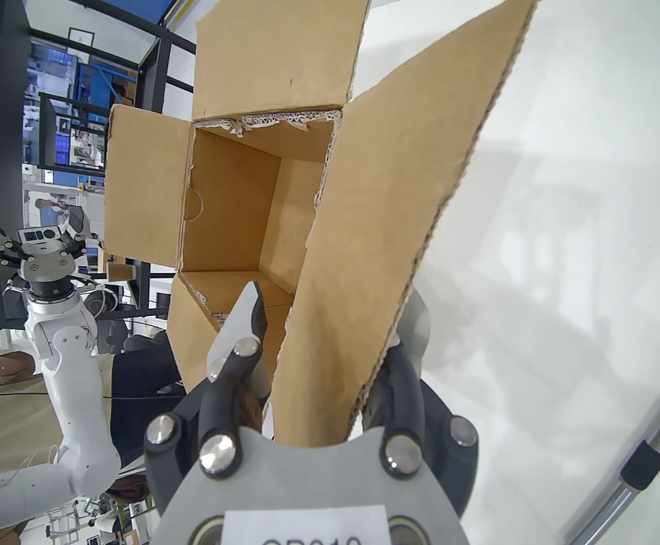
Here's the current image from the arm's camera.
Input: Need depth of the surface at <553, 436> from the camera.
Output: The surface at <553, 436> lies at roughly 0.198 metres from the camera.
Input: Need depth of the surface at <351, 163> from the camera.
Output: The surface at <351, 163> lies at roughly 0.139 metres from the camera.
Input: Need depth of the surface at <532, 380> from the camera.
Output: The surface at <532, 380> lies at roughly 0.210 metres from the camera.
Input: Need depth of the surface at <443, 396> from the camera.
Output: The surface at <443, 396> lies at roughly 0.267 metres from the camera.
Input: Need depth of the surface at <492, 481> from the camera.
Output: The surface at <492, 481> lies at roughly 0.231 metres from the camera.
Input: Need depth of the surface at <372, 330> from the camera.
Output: The surface at <372, 330> lies at roughly 0.112 metres from the camera.
